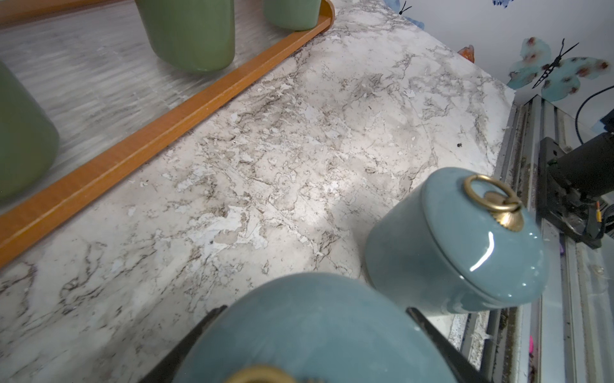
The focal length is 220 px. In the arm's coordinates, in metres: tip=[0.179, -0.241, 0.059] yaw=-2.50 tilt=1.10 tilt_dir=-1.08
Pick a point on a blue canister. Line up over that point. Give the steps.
Blue canister: at (455, 256)
Going straight down, the gripper lands at: (288, 328)
Offset right in the picture ≈ 0.063 m
Offset up in the picture ≈ 0.022 m
Picture right, in the arm's axes = (cos(yaw), sin(yaw)) = (cos(-2.50), sin(-2.50)) = (-0.801, -0.598)
Picture up, in the arm's axes = (-sin(yaw), cos(yaw)) = (0.598, -0.801)
Move = offset right · picture right + offset up · picture up = 0.063 · (-0.801, -0.598) + 0.022 · (0.598, -0.801) = (-0.037, -0.055) m
Target = tip + move = (0.179, -0.241) + (-0.037, -0.055) = (0.142, -0.296) m
Length of the move = √((-0.037)² + (-0.055)²) = 0.066 m
Already lined up (within 0.02 m)? 0.066 ≥ 0.02, so no
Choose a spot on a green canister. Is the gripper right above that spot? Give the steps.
Green canister: at (188, 27)
Going straight down, the gripper lands at: (288, 328)
Offset right in the picture ≈ -0.100 m
Offset up in the picture ≈ 0.179 m
Picture right, in the arm's axes = (cos(yaw), sin(yaw)) = (cos(-2.50), sin(-2.50)) = (-0.801, -0.598)
Picture up, in the arm's axes = (-sin(yaw), cos(yaw)) = (0.598, -0.801)
Move = offset right · picture right + offset up · picture up = -0.100 · (-0.801, -0.598) + 0.179 · (0.598, -0.801) = (0.187, -0.084) m
Target = tip + move = (0.179, -0.241) + (0.187, -0.084) = (0.366, -0.325) m
Length of the move = √(0.187² + (-0.084)²) = 0.205 m
Lined up (within 0.02 m)? 0.205 ≥ 0.02, so no
